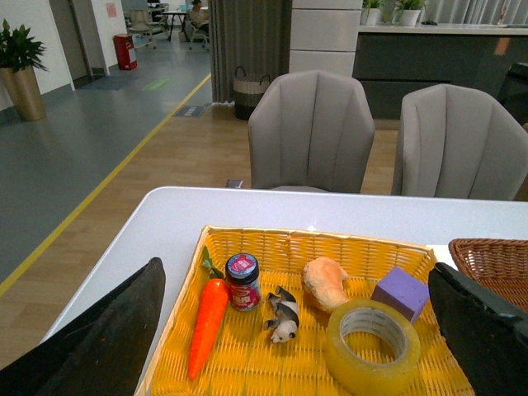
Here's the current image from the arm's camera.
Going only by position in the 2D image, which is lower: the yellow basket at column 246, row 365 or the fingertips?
the yellow basket at column 246, row 365

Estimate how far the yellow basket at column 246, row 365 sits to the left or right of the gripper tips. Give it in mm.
30 millimeters left

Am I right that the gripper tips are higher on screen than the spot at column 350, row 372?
yep

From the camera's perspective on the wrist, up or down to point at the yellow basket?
down

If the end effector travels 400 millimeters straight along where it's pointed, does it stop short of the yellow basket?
nope

